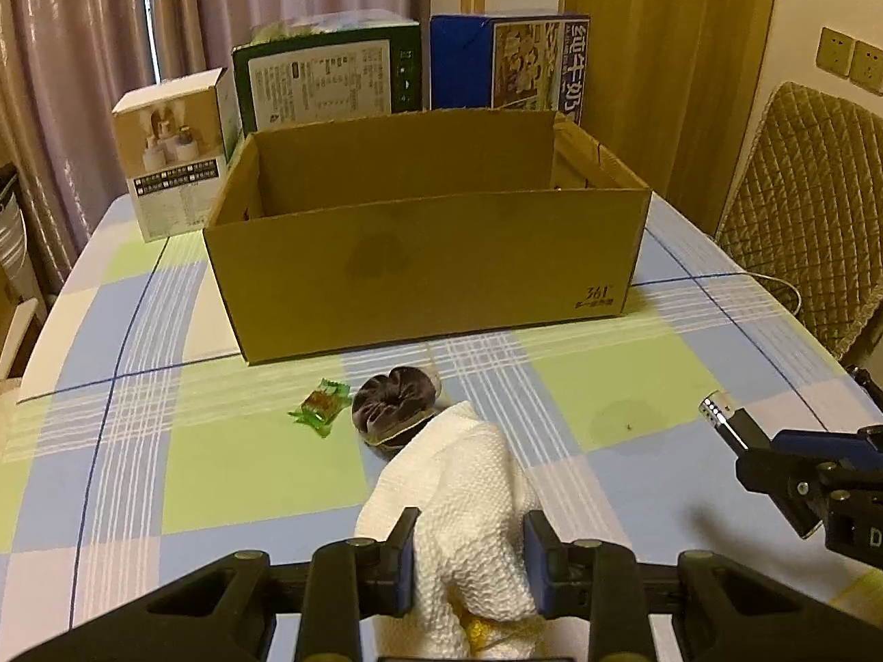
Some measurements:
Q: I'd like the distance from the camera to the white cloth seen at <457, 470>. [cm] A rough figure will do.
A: Depth: 14 centimeters.
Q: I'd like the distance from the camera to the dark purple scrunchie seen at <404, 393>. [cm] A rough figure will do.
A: Depth: 34 centimeters.
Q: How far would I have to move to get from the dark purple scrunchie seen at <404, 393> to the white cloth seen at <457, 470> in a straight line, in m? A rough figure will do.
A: I'd say 0.20 meters.
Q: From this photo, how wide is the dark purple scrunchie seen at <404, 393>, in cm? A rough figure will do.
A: Roughly 6 centimeters.
